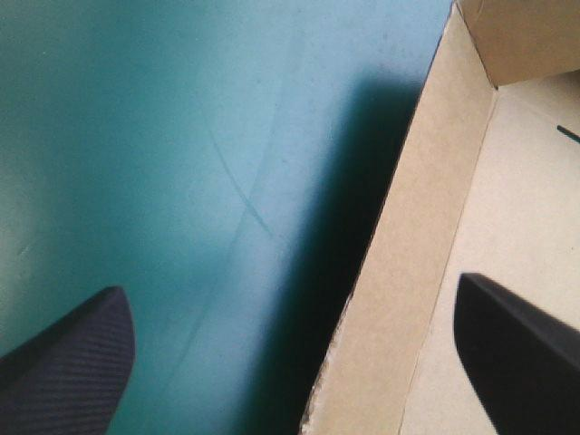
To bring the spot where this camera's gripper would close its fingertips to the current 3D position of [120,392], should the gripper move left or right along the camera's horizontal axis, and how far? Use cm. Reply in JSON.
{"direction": "left", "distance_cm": 4.3}

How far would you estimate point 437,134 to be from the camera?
272 mm

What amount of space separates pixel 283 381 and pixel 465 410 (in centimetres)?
13.1

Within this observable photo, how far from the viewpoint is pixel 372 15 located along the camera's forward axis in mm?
310

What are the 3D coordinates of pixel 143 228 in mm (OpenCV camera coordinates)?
(-78, 18, 246)

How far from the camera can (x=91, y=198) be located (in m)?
0.240

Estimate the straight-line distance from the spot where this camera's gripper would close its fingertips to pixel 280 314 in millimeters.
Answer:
151

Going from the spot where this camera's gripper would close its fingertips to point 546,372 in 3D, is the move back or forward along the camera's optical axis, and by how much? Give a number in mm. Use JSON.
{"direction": "back", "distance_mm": 38}

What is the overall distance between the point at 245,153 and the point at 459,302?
176 millimetres

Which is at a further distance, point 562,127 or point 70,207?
point 562,127

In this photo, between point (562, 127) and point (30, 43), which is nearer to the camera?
point (30, 43)

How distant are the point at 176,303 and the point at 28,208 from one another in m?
0.089

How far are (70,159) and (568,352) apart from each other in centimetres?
23.3

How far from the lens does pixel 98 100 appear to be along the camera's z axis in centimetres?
24.6

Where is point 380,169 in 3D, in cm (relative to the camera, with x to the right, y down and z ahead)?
(6.2, -1.8, 29.9)

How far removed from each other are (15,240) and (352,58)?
0.226 meters

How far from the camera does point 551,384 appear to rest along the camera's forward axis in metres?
0.080

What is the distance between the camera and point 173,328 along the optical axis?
0.807 ft

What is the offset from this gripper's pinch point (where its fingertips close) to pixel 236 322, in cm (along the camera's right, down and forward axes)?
(-3.1, 4.1, 13.7)

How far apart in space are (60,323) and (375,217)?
224 millimetres

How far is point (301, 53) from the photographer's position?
28.9 cm

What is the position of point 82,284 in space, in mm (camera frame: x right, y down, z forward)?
(-106, 46, 234)

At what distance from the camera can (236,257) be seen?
0.261 metres

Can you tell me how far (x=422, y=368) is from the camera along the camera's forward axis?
0.293 metres
